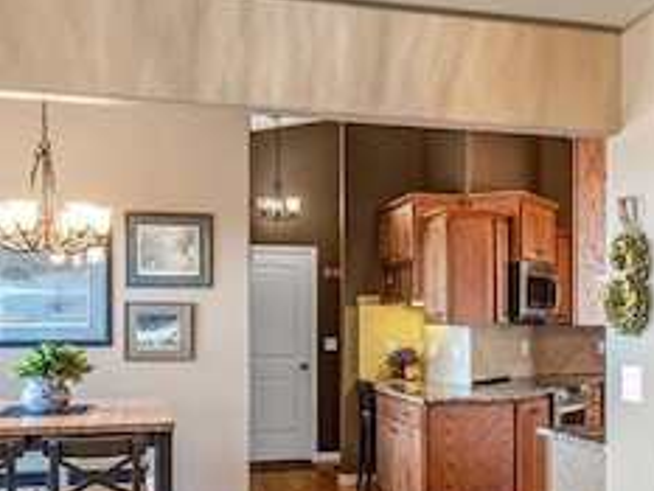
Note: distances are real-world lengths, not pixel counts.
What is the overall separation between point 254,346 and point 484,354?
2.97 metres

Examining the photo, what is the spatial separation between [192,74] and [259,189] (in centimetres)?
582

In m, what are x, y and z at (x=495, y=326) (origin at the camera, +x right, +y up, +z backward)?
(1.25, -0.61, -6.26)

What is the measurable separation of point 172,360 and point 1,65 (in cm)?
314

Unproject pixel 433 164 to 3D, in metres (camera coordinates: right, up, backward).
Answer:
(0.96, 0.69, -7.60)

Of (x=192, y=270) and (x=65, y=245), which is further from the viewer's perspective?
(x=192, y=270)

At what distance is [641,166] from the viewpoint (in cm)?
304

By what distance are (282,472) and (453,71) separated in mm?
5861

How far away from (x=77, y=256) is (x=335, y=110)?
2.94m

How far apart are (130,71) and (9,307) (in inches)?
123

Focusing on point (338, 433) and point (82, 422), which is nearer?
point (82, 422)

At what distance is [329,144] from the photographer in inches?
342

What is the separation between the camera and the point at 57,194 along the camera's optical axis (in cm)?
546

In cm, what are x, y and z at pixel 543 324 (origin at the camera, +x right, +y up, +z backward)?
(162, -59, -630)

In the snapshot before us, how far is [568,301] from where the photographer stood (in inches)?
260

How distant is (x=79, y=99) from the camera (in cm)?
286

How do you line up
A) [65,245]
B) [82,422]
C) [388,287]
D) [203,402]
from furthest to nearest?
[388,287] > [203,402] > [65,245] > [82,422]

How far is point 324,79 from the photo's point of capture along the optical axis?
2.92m

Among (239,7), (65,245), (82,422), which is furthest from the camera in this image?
(65,245)

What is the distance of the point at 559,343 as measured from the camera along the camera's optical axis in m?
6.49

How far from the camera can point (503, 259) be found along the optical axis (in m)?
6.16

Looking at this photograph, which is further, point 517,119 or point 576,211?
point 576,211

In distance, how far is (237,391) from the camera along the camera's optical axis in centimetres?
564
